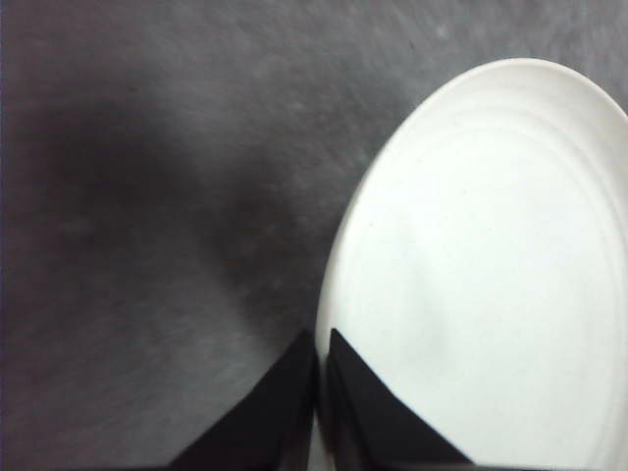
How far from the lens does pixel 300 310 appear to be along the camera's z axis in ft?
0.896

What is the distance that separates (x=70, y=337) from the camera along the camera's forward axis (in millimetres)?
222

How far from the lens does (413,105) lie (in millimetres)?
356

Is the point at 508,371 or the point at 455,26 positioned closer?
the point at 508,371

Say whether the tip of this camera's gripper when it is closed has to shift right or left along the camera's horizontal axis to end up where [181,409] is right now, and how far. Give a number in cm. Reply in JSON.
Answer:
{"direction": "left", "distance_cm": 7.3}

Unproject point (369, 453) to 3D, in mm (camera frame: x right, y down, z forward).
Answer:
(7, 34, 69)

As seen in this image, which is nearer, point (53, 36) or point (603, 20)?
point (53, 36)

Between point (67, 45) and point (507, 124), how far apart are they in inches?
10.02

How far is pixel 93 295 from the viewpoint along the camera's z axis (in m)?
0.232

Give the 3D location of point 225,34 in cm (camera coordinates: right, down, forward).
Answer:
(-6.7, -14.0, 31.0)

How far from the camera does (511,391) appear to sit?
0.518 ft

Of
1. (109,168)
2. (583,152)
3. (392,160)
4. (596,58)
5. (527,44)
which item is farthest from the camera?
(596,58)

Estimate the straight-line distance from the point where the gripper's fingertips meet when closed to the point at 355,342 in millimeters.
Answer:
9

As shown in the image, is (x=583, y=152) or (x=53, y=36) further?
(x=53, y=36)

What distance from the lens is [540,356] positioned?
16.6cm

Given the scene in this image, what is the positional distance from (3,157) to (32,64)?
60 mm

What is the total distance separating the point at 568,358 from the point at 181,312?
18.8 centimetres

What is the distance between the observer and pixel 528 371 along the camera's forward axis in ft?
0.534

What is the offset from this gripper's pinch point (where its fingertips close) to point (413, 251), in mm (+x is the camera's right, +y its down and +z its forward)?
(27, -25, 14)

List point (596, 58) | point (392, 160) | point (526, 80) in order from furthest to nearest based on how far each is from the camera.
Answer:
point (596, 58) > point (526, 80) > point (392, 160)

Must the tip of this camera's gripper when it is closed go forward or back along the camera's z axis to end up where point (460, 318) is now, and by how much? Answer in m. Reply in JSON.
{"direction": "forward", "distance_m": 0.023}

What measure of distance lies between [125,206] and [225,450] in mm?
212

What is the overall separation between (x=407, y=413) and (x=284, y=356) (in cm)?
3.5

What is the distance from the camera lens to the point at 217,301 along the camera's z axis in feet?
0.838

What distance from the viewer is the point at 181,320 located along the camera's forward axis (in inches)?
9.64

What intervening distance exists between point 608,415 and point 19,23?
1.195 feet

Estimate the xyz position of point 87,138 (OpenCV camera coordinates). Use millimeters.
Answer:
(-133, -55, 255)
